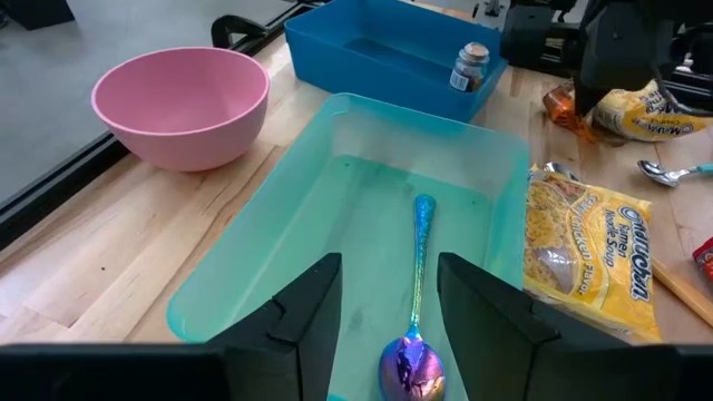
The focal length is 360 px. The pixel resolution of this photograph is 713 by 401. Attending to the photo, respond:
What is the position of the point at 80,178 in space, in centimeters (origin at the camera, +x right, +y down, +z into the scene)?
(-25.4, -2.3, 32.5)

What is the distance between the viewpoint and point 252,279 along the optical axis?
0.28 m

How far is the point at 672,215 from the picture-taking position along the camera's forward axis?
362 millimetres

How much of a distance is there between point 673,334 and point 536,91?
1.162ft

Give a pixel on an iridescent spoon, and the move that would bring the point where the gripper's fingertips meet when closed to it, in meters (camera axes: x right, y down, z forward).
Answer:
[414, 333], offset (0.029, 0.072, 0.145)

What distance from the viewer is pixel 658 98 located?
16.81 inches

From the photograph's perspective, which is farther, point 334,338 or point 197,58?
point 197,58

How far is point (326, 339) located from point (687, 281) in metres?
0.37

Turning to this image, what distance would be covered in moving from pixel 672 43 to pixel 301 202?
1.025 feet

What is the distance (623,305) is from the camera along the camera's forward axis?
0.25 metres

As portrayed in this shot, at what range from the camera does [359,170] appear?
0.37 metres

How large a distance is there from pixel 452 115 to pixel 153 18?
3.01 meters

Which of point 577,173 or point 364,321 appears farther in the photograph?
point 577,173

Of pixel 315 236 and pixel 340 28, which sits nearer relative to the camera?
pixel 315 236

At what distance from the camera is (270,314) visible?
67mm

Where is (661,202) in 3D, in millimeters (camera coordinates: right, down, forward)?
(316, -2, 374)

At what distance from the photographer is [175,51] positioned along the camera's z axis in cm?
36.6

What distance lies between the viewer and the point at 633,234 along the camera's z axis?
288 millimetres
